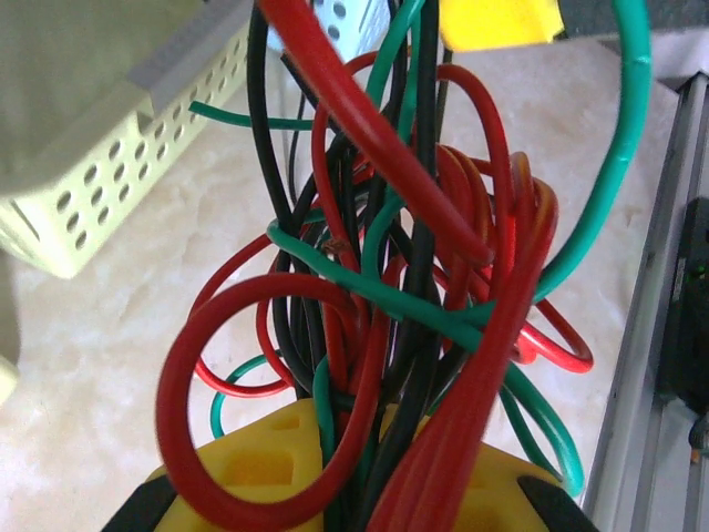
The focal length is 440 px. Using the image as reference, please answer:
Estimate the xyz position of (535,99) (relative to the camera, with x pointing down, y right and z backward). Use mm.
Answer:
(-144, 160, -367)

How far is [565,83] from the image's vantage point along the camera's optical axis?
39.0cm

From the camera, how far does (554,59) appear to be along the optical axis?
1.324 feet

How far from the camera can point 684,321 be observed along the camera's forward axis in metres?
0.287

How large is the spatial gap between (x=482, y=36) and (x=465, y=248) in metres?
0.097

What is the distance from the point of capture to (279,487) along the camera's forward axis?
0.061m

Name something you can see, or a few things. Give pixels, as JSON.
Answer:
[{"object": "cables", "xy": [387, 310]}]

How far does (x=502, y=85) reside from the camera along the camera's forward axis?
0.362 metres

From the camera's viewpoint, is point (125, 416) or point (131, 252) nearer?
point (125, 416)

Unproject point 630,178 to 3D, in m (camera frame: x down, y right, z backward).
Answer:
(-0.074, 0.233, -0.354)

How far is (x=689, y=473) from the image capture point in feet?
0.808

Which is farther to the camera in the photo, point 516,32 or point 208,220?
point 208,220

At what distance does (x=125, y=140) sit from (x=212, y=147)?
8.0 cm

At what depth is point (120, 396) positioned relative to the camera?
18.5 centimetres

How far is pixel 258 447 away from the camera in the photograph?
7.2 centimetres

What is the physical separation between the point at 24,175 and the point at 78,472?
0.379ft

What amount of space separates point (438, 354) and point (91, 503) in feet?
0.547

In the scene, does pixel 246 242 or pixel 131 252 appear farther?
pixel 246 242
